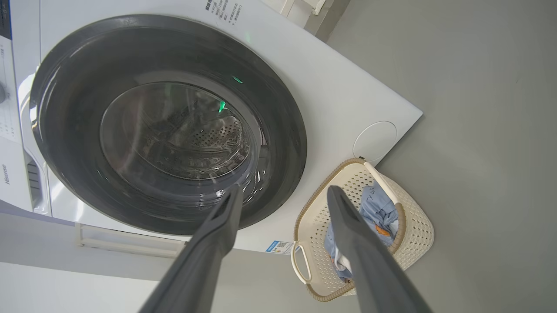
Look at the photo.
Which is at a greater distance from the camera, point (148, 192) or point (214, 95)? point (148, 192)
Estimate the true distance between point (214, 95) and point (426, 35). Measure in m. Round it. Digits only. 0.55
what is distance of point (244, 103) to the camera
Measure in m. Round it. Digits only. 0.37
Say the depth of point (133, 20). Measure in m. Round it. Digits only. 0.27
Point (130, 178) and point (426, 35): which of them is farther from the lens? point (426, 35)
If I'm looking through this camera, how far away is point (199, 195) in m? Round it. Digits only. 0.52
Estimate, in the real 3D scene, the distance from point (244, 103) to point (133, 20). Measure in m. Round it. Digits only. 0.18
